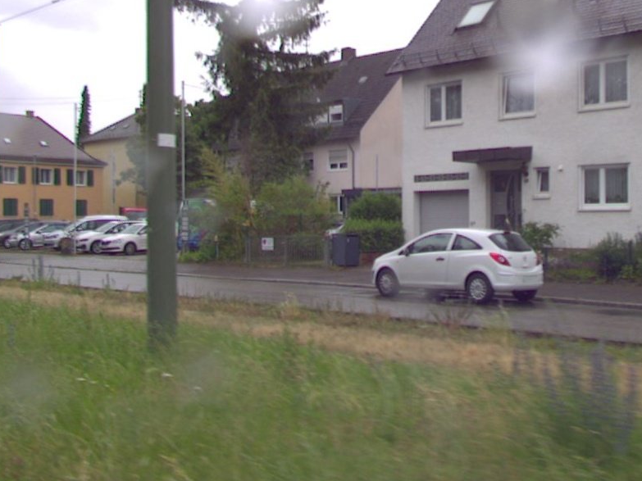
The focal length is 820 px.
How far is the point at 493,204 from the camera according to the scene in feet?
82.2

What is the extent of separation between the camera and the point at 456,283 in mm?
16142

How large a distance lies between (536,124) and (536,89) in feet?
3.31

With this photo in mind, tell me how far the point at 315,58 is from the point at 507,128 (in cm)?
1126

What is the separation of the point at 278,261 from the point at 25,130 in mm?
53373

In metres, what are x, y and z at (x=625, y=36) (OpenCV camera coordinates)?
(8.28, -5.39, 21.31)

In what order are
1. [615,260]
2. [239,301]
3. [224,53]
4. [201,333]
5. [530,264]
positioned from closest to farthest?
1. [201,333]
2. [239,301]
3. [530,264]
4. [615,260]
5. [224,53]

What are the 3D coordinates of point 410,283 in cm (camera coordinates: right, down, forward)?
(191, 87, 1707)

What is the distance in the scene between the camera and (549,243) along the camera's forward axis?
2245 cm

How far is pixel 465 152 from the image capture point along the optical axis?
83.7 feet

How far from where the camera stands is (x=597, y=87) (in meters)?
22.4

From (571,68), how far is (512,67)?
2074 millimetres

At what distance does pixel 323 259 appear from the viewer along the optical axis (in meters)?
31.1

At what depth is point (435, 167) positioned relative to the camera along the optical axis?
1040 inches

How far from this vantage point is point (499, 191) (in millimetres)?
25286

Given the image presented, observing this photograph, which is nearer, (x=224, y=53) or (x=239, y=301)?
(x=239, y=301)

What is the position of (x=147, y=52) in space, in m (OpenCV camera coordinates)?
(-1.60, -1.72, 7.84)

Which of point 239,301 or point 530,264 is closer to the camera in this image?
point 239,301

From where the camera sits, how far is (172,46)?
7983 mm

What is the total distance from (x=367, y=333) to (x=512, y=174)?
49.9ft

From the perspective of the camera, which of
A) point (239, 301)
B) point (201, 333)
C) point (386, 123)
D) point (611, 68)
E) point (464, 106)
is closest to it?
point (201, 333)

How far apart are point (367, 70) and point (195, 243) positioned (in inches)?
1150

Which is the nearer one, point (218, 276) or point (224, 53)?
point (218, 276)
